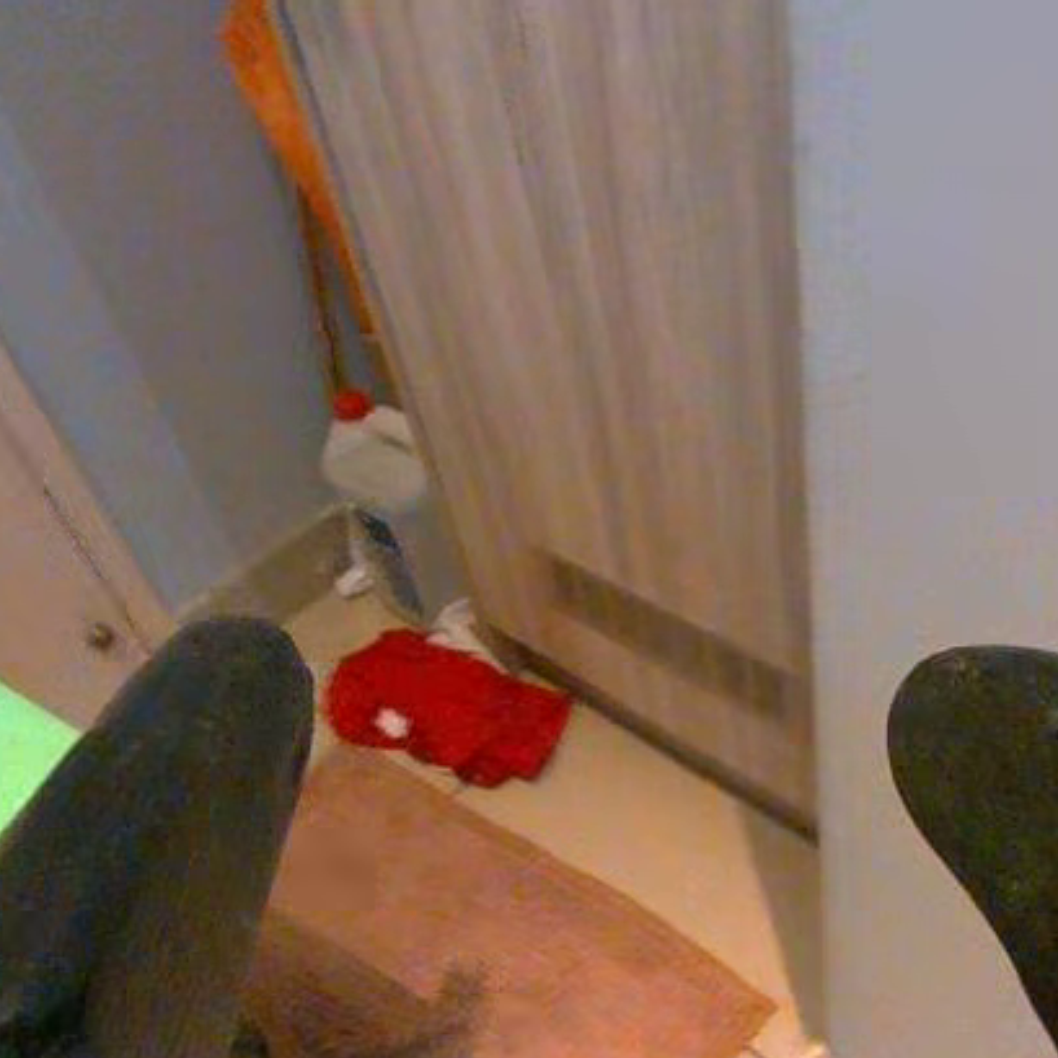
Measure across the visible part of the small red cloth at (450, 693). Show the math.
Physical size ≈ 12.1 cm
Opposite edges: (427, 762), (464, 654)
Size in the image = √((464 − 427)² + (762 − 654)²) = 114 px
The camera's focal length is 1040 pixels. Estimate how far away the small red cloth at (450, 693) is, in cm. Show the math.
Depth = focal length × physical size / size in the image = 1040 × 12.1 / 114 = 110.4 cm
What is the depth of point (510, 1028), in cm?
82.2
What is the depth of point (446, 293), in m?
0.747
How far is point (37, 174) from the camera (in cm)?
90.1
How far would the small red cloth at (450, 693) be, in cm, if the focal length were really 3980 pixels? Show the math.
Depth = focal length × physical size / size in the image = 3980 × 12.1 / 114 = 422.4 cm
